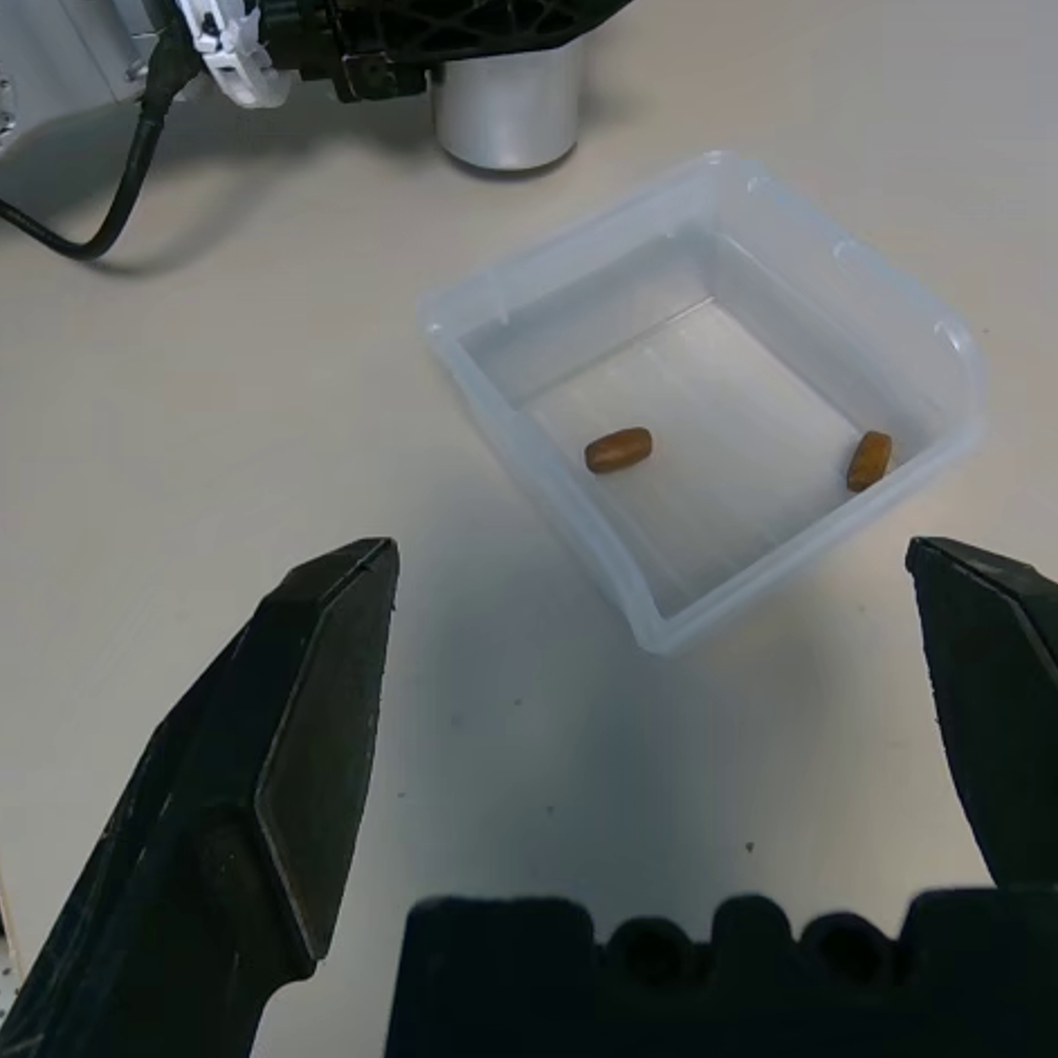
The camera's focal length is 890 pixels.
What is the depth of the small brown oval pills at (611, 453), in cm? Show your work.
Physical span ≈ 1.8 cm
Edge pixels: (588, 461), (652, 440)
Apparent span = sqrt((652 - 588)^2 + (461 - 440)^2) = 67 px
Depth = focal length * physical span / apparent span = 890 * 1.8 / 67 = 23.9 cm
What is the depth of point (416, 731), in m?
0.205
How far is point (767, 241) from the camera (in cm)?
27.0
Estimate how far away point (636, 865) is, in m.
0.182
